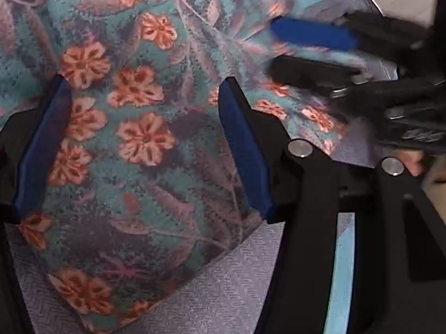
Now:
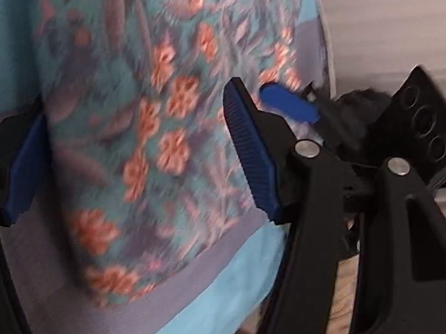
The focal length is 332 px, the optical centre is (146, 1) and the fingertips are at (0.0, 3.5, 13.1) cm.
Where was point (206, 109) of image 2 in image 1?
[186, 97]
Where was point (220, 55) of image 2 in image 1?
[185, 40]
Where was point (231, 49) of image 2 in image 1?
[204, 32]
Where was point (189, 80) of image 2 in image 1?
[137, 72]
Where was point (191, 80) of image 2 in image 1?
[140, 71]
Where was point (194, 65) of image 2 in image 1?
[137, 56]
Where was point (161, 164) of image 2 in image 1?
[126, 153]
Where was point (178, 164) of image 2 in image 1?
[153, 153]
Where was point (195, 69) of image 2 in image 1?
[141, 59]
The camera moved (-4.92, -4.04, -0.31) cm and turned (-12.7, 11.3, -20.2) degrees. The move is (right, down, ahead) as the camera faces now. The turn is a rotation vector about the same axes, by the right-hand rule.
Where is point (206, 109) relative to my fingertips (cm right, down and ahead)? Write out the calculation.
Match in image 1: (186, 97)
Lens distortion: small
Without the rotation = (186, 97) rotated by (12.7, -11.3, 20.2) degrees = (99, 19)
Disparity in x = 99 − 206 = -107 px
Pixels from centre = 99 − 146 = -47 px
Depth = (focal length × move right − pixels from centre × move ahead) / disparity = (332 × (-4.92) − (-47) × (-0.31)) / (-107) = (-1633.44 − 14.57) / (-107) = -1648.01 / (-107) = 15.4 cm
Right of the camera ≈ 2.9 cm
Down from the camera ≈ 5.3 cm
From the fingertips = (right, down, depth) − fingertips = (2.9, 5.3, 15.4) − (0.0, 3.5, 13.1) = (2.9, 1.8, 2.3) cm
Would closing now pinch that exact spot? no
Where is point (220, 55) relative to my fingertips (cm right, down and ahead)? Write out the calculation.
Match in image 1: (185, 40)
Lens distortion: small
Without the rotation = (185, 40) rotated by (12.7, -11.3, 20.2) degrees = (117, -33)
Disparity in x = 117 − 220 = -103 px
Pixels from centre = 117 − 146 = -29 px
Depth = (focal length × move right − pixels from centre × move ahead) / disparity = (332 × (-4.92) − (-29) × (-0.31)) / (-103) = (-1633.44 − 8.99) / (-103) = -1642.43 / (-103) = 15.9 cm
Right of the camera ≈ 3.7 cm
Down from the camera ≈ 2.7 cm
From the fingertips = (right, down, depth) − fingertips = (3.7, 2.7, 15.9) − (0.0, 3.5, 13.1) = (3.7, -0.8, 2.8) cm
Would closing now pinch that exact spot? no
